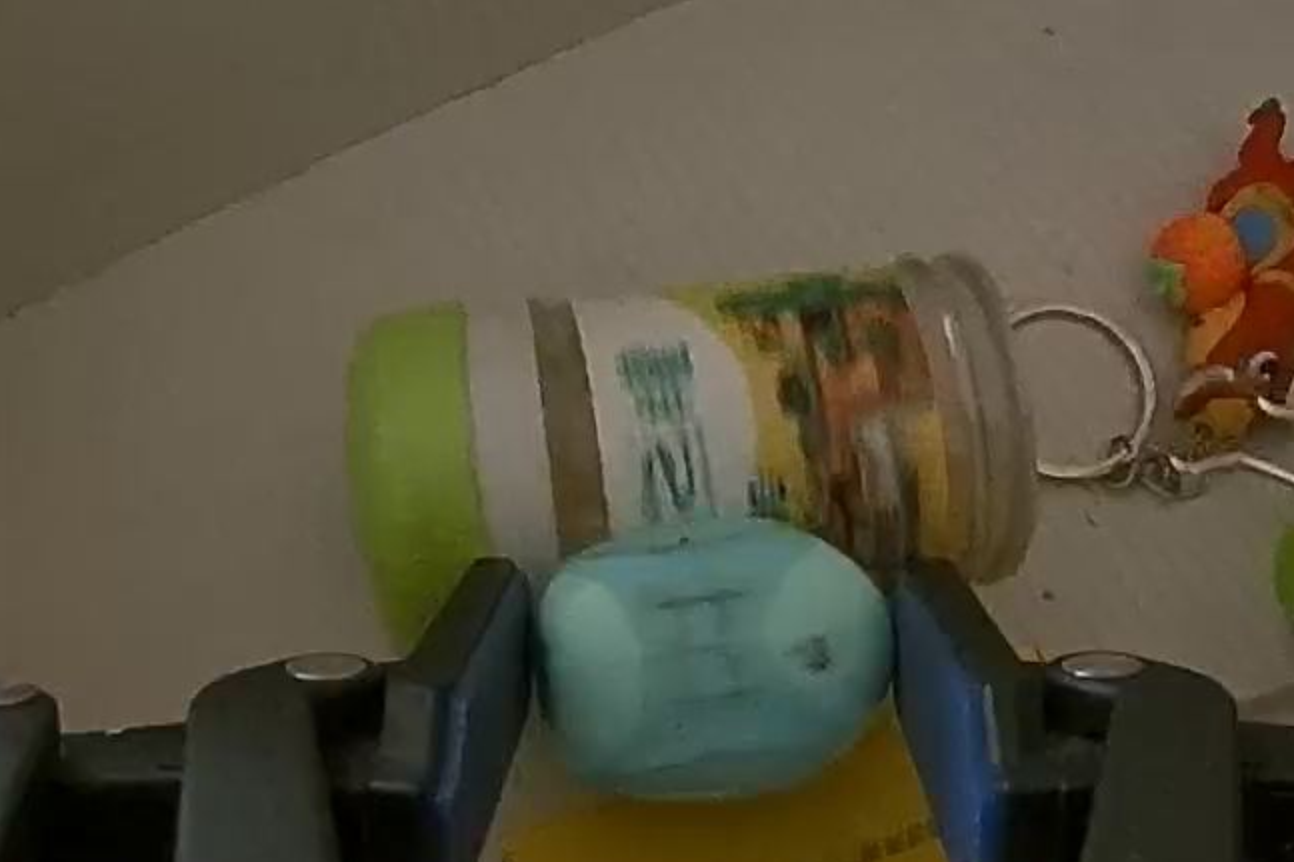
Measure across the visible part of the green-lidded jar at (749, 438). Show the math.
Real size ≈ 7.9 cm
Edges: (351, 479), (1024, 411)
Size in the image = √((1024 − 351)² + (479 − 411)²) = 676 px
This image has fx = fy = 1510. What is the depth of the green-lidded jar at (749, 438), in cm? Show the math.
Distance from the camera = focal length × real size ÷ size in the image = 1510 × 7.9 ÷ 676 = 17.6 cm
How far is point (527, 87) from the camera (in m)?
0.237
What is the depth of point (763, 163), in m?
0.235
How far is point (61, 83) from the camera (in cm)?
18.0
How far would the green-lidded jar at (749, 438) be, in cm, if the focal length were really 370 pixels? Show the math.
Distance from the camera = focal length × real size ÷ size in the image = 370 × 7.9 ÷ 676 = 4.3 cm
